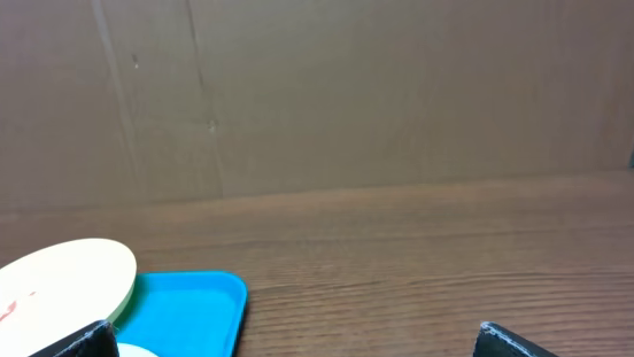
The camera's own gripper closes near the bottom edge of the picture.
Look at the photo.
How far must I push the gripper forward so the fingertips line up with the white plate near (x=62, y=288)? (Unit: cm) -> Around 26.9 cm forward.
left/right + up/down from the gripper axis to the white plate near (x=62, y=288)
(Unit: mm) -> Go 263 mm left and 189 mm down.
